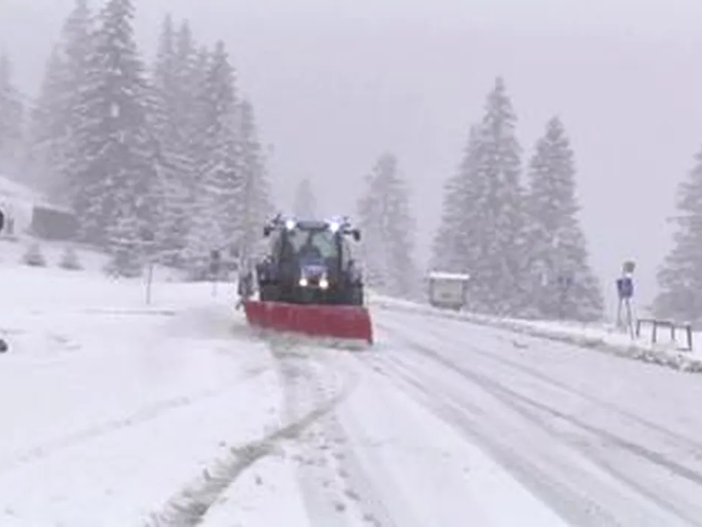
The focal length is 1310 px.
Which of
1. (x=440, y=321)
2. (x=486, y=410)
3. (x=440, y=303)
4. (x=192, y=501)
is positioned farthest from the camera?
(x=440, y=303)

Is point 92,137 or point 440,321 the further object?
point 92,137

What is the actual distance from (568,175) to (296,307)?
40582 mm

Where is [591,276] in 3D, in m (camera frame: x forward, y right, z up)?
(63.00, 11.66, -0.65)

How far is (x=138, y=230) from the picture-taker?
6402 centimetres

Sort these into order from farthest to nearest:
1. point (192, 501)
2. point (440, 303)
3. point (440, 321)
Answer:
point (440, 303) > point (440, 321) > point (192, 501)

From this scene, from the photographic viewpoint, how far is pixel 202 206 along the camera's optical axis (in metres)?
69.0

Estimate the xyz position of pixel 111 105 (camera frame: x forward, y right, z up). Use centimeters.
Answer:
(6636, -1209, 794)

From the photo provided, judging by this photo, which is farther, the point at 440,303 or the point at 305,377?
the point at 440,303

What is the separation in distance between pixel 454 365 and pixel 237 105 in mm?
57244

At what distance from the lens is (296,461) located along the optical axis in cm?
1113

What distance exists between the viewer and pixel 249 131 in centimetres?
7930

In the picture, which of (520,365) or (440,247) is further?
(440,247)

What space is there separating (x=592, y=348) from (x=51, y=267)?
41489mm

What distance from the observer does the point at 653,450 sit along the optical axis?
13127 millimetres

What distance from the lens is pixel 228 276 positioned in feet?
217

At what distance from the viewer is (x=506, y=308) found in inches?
2415

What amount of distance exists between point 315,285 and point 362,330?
314 cm

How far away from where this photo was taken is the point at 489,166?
64812 millimetres

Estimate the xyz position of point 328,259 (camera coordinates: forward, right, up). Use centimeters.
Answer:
(2836, -48, 8)

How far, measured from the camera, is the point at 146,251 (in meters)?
64.3

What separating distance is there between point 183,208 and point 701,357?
4541 cm

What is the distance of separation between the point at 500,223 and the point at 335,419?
49.9m
